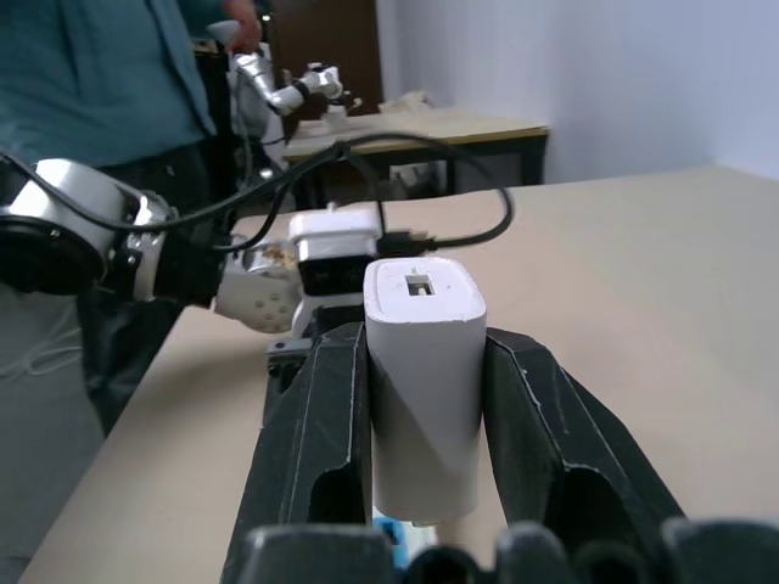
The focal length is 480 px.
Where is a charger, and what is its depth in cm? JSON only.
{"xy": [424, 364], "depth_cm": 8.5}
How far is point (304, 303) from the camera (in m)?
0.28
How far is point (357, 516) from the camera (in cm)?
6.3
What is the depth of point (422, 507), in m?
0.10
